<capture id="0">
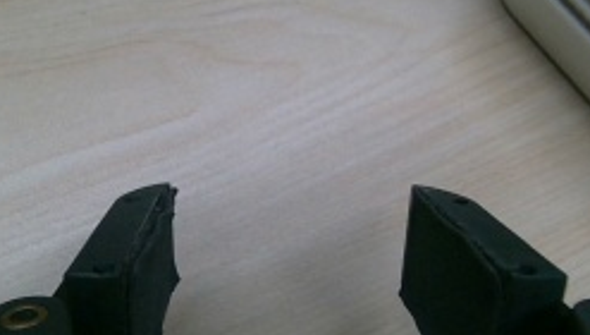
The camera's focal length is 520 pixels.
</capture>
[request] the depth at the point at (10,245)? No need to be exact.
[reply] The depth is 11 centimeters.
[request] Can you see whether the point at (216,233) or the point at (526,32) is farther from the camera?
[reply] The point at (526,32).
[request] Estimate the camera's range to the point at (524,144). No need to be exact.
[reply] 15 centimeters.
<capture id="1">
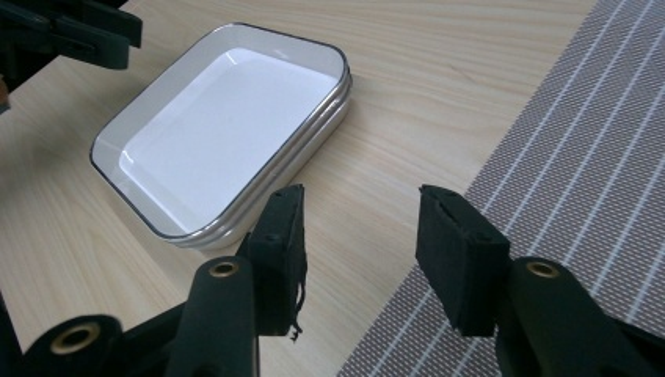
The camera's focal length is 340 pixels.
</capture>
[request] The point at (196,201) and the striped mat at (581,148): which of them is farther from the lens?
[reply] The point at (196,201), by depth.
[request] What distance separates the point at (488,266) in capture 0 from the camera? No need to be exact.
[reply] Looks like 7 centimeters.
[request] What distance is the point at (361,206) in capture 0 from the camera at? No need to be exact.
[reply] 13 centimeters.
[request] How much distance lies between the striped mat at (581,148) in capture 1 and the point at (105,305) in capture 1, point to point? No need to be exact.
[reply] It's about 27 centimeters.
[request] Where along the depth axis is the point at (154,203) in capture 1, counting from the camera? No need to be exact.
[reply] Roughly 22 centimeters from the viewpoint.
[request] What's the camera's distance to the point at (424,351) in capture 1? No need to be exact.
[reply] The point at (424,351) in capture 1 sits about 14 centimeters away.
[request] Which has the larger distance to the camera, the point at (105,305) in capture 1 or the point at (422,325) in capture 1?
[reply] The more distant is the point at (105,305) in capture 1.
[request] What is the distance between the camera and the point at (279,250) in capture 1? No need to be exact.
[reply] I'd estimate 7 centimeters.
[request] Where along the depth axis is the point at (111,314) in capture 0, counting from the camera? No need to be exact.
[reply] Around 7 centimeters.
